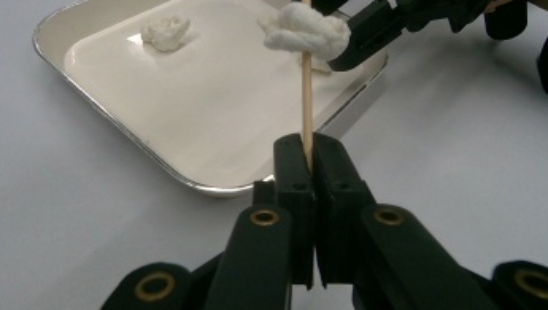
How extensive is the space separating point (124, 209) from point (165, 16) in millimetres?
133

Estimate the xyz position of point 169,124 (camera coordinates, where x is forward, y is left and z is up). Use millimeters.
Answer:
(167, 51, 15)

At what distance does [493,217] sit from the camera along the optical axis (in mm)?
165

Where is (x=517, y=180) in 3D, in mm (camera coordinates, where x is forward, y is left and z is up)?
(180, -126, -13)

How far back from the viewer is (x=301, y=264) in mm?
76

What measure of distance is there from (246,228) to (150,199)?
0.302ft

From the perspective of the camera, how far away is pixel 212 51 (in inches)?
7.94

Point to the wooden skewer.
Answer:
[307,94]

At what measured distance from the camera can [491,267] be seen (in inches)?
5.87

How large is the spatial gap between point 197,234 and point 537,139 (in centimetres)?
19.7

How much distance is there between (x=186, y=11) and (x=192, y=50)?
3.9 centimetres

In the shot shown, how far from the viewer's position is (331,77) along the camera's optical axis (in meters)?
0.20

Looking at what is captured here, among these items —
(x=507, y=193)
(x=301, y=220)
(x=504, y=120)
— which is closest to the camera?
(x=301, y=220)

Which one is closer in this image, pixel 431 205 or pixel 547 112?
pixel 431 205

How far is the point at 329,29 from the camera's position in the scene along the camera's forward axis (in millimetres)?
98

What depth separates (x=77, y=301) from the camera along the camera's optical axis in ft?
0.39

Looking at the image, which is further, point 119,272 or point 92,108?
point 92,108

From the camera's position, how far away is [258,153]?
0.541ft
